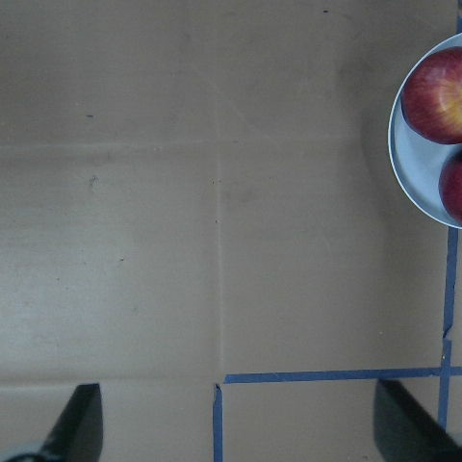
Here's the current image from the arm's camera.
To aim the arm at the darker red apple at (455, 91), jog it 185 millimetres to the right and 148 millimetres up.
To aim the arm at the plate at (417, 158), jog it 187 millimetres to the right and 100 millimetres up.
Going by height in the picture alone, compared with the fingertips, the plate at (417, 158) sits higher.
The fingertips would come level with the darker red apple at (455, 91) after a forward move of 208 millimetres.
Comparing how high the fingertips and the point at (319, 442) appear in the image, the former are higher.
